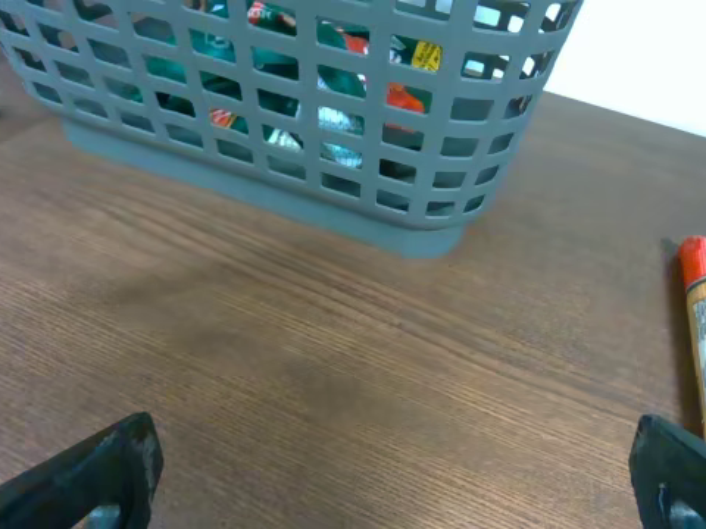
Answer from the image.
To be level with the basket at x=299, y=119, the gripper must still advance 21 cm.
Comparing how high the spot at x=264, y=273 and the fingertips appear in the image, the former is higher.
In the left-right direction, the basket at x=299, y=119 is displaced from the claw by 6 cm left.
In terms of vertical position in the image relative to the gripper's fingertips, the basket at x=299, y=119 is further up.
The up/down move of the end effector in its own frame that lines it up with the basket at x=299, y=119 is 3 cm up.
